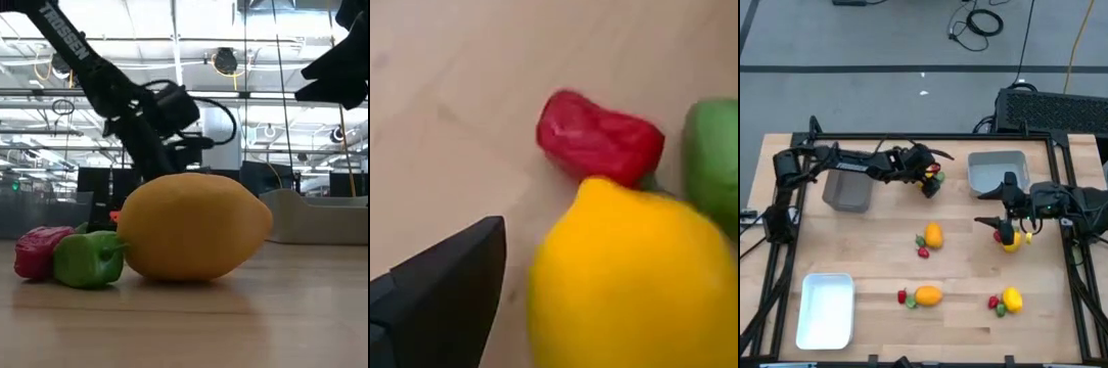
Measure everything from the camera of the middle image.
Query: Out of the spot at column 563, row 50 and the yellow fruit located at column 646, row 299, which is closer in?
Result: The yellow fruit located at column 646, row 299 is nearer the lens.
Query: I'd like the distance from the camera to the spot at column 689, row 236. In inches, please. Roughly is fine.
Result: About 3 in.
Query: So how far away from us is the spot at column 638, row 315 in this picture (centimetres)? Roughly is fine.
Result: 8 cm, roughly.
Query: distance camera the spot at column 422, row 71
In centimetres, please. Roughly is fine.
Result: It's roughly 15 cm from the lens.
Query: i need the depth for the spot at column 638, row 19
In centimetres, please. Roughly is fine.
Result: Estimated at 15 cm.
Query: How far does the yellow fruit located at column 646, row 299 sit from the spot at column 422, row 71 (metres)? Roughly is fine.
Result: 0.11 m or so.
